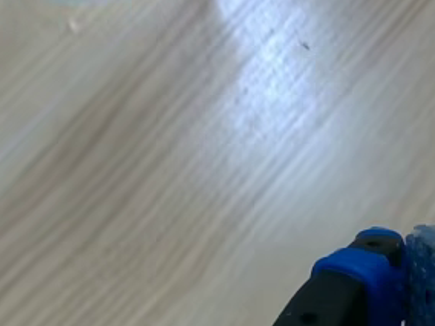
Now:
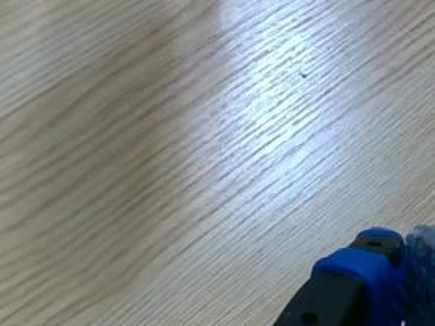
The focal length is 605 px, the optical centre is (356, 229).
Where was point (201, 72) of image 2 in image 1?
[216, 64]
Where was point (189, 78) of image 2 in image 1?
[206, 73]
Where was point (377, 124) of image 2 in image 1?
[393, 77]
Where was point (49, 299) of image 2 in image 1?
[134, 306]
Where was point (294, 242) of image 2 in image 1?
[343, 206]
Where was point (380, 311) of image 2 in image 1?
on the gripper
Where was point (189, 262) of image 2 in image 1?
[250, 245]
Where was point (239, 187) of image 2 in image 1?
[279, 166]
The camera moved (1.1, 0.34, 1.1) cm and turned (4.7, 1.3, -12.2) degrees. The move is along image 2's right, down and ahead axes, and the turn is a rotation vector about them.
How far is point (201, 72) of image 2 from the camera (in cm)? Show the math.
Same point in image 1: (216, 64)
Lens distortion: small
Corrected for the turn = (216, 64) rotated by (-4.7, -1.3, 12.2) degrees = (237, 89)
Shift in x = 237 - 201 = 36 px
Pixels from centre = 237 - 356 = -119 px
Depth = (focal length * move right - pixels from centre * move ahead) / shift = (605 * 1.1 - (-119) * 1.1) / 36 = (665.5 - (-130.9)) / 36 = 796.4 / 36 = 22.1 cm
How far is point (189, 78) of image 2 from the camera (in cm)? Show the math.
Same point in image 1: (206, 73)
Lens distortion: small
Corrected for the turn = (206, 73) rotated by (-4.7, -1.3, 12.2) degrees = (225, 95)
Shift in x = 225 - 189 = 36 px
Pixels from centre = 225 - 356 = -131 px
Depth = (focal length * move right - pixels from centre * move ahead) / shift = (605 * 1.1 - (-131) * 1.1) / 36 = (665.5 - (-144.1)) / 36 = 809.6 / 36 = 22.5 cm
